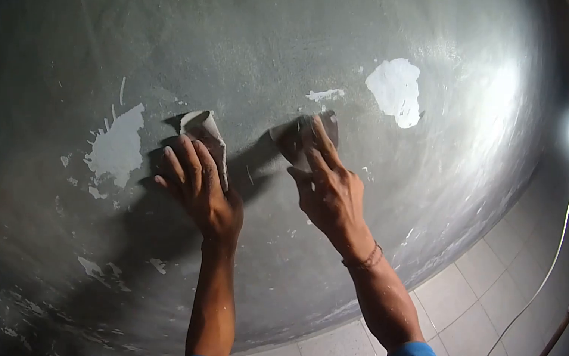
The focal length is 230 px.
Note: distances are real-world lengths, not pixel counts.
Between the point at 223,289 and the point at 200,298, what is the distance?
0.153 ft

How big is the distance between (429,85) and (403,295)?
35.1cm

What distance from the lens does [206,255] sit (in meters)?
0.31

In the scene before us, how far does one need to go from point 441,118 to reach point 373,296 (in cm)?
37.3

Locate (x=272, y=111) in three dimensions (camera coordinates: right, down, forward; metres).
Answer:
(-0.014, -0.085, 0.287)

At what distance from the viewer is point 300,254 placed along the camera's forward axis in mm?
498

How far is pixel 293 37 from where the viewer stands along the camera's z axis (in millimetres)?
236

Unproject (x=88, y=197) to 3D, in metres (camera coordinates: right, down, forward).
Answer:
(-0.306, 0.031, 0.263)

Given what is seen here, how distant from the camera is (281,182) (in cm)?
35.7

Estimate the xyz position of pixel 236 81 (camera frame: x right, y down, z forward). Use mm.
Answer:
(-54, -113, 250)

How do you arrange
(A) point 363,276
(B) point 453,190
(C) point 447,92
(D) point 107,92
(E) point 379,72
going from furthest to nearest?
(B) point 453,190
(C) point 447,92
(E) point 379,72
(A) point 363,276
(D) point 107,92

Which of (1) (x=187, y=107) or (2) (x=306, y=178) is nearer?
(1) (x=187, y=107)

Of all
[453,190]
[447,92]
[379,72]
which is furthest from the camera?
[453,190]

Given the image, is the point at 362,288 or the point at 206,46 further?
the point at 362,288

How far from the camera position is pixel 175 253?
15.51 inches

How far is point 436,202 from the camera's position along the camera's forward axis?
59.3 cm

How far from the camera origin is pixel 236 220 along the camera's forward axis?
301mm

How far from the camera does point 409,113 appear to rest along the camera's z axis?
0.35 m

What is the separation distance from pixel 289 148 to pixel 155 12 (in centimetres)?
23.6

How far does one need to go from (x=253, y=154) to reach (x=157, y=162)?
5.21 inches

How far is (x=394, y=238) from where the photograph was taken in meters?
0.62

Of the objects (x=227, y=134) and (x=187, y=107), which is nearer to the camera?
(x=187, y=107)

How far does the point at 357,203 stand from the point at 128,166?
306mm
